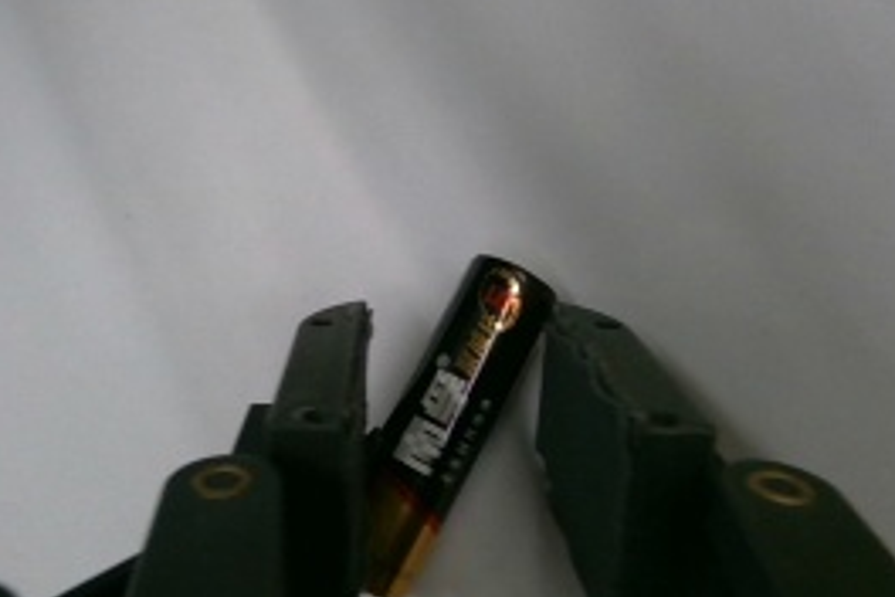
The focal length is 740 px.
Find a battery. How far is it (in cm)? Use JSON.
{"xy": [459, 418], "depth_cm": 10.9}
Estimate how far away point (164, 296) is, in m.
0.125
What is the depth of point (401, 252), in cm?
12.1
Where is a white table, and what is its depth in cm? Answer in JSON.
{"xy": [5, 157], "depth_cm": 13.7}
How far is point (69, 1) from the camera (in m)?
0.144
